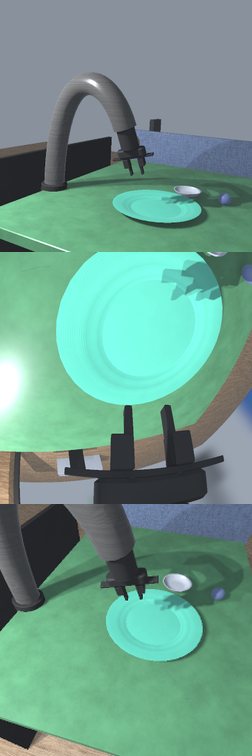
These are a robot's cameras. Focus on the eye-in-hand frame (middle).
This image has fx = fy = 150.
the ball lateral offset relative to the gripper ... right 0.21 m
